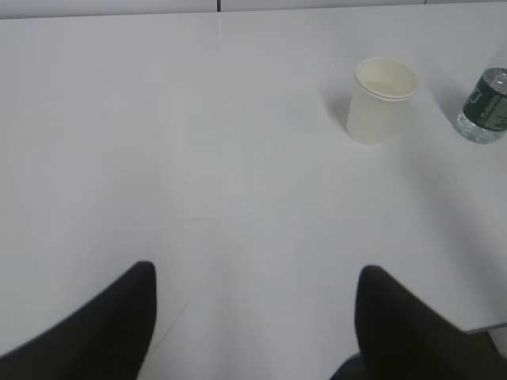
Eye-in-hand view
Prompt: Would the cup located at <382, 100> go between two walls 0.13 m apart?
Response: yes

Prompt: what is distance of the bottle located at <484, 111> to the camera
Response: approximately 0.471 m

